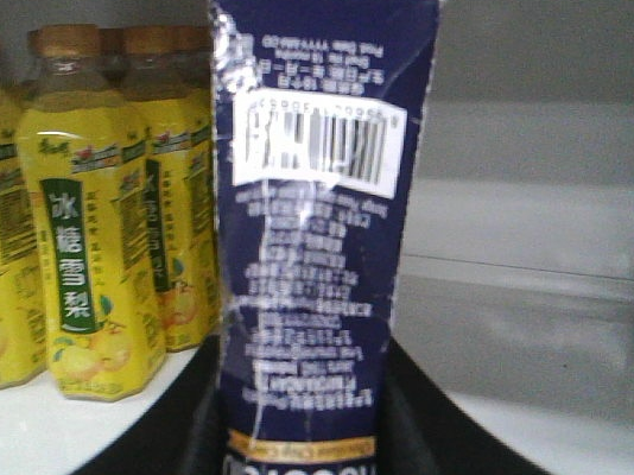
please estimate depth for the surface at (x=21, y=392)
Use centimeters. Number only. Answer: 36.5
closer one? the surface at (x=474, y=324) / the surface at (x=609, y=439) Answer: surface at (x=609, y=439)
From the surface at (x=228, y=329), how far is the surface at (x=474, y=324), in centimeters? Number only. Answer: 38.2
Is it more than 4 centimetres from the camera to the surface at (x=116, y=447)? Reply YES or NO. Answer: YES
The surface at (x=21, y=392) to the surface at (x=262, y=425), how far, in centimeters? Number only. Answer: 33.7
